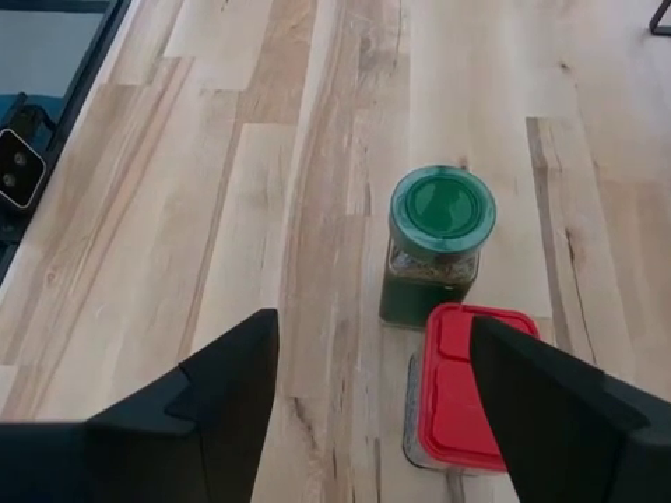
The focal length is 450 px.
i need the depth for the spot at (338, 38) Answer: 16.1 in
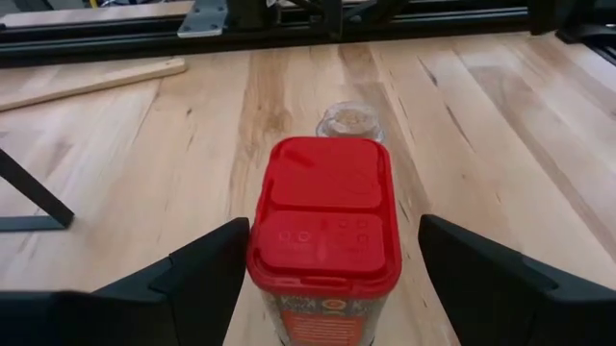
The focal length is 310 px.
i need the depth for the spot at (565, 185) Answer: 8.2 in
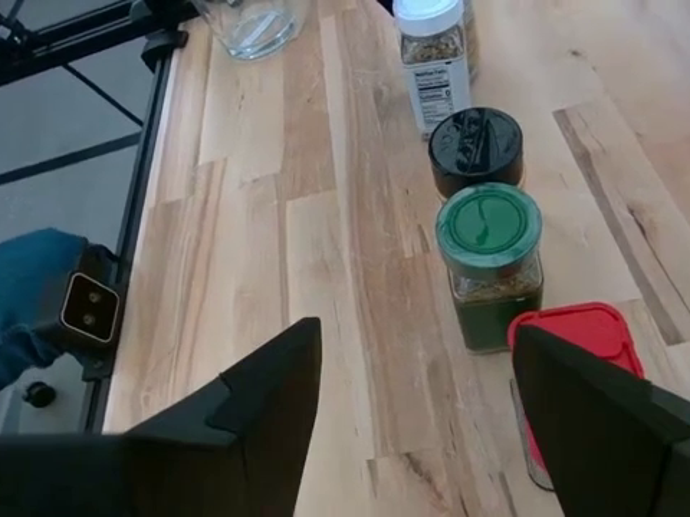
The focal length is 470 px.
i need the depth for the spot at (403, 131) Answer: 15.5 in
